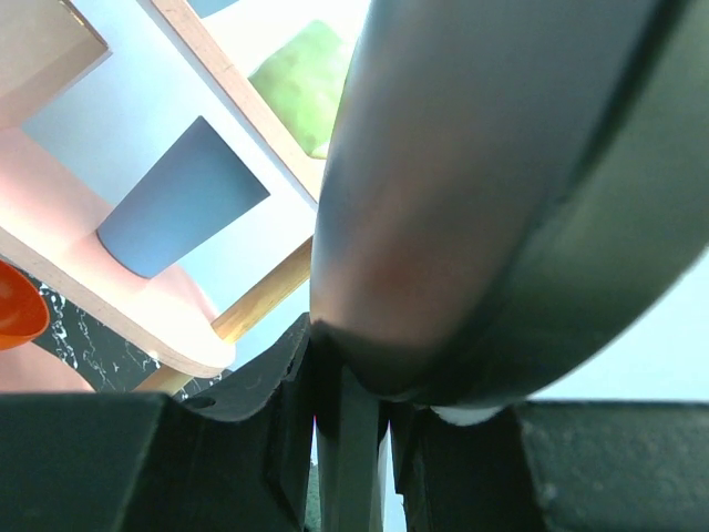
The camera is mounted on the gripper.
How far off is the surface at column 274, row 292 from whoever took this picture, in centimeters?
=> 41.9 cm
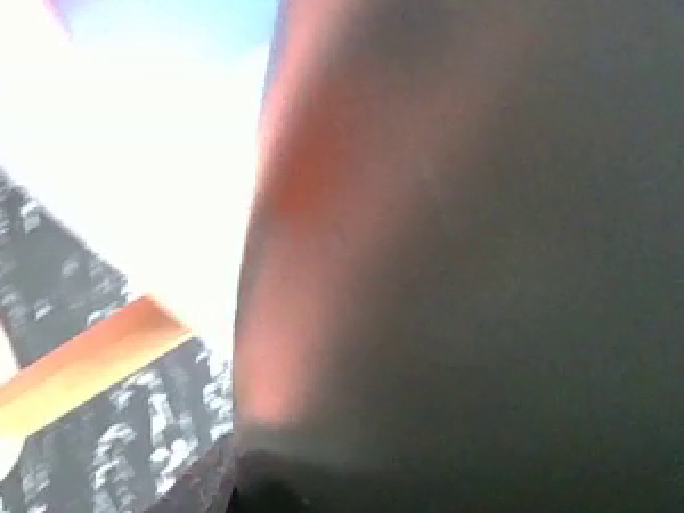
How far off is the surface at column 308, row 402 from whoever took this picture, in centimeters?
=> 8.4 cm
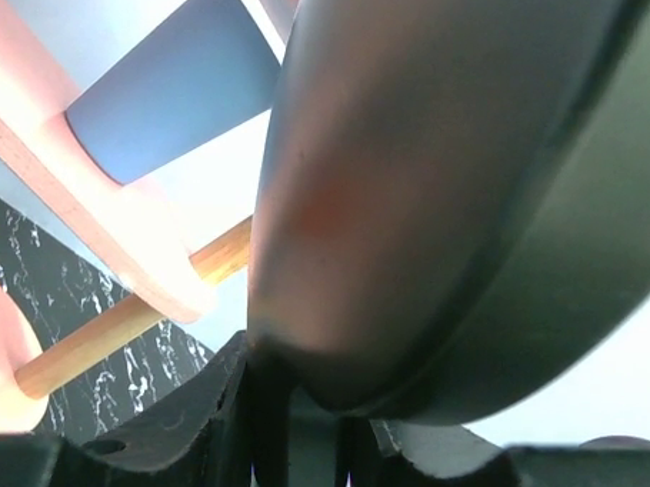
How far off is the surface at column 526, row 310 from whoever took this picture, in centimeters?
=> 5.5 cm
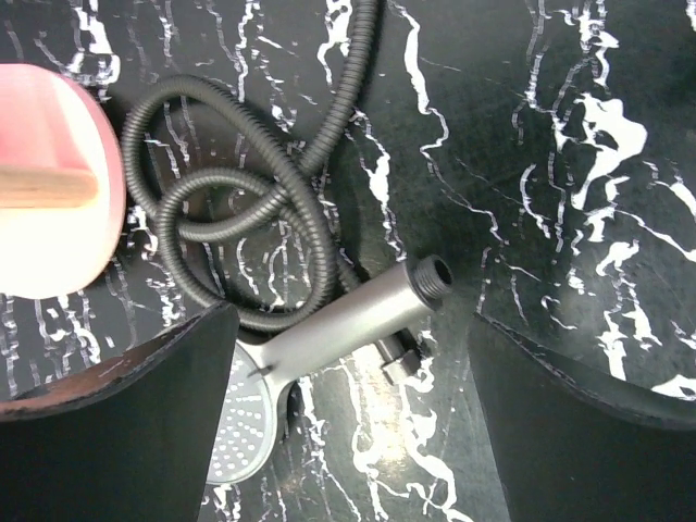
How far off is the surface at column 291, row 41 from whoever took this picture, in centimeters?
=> 27.0 cm
